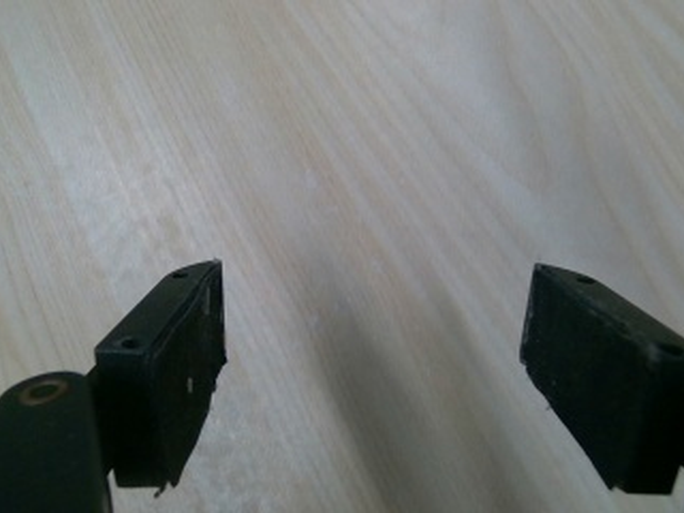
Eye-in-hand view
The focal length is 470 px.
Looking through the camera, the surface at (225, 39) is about 15 cm away.
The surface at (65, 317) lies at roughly 14 cm from the camera.
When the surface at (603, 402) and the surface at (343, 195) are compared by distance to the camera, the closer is the surface at (603, 402).
